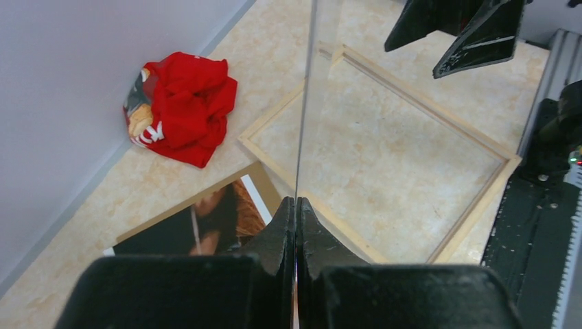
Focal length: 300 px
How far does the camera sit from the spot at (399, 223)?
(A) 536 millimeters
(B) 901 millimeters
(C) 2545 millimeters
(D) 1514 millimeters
(A) 536 millimeters

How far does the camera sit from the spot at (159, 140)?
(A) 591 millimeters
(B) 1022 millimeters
(A) 591 millimeters

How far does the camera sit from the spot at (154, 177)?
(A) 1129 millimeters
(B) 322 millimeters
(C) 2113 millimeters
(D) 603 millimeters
(D) 603 millimeters

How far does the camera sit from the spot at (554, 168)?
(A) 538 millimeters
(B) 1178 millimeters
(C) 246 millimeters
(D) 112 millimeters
(A) 538 millimeters

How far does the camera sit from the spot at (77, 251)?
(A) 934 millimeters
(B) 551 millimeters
(B) 551 millimeters

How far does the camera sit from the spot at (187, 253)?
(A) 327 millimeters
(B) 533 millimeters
(B) 533 millimeters

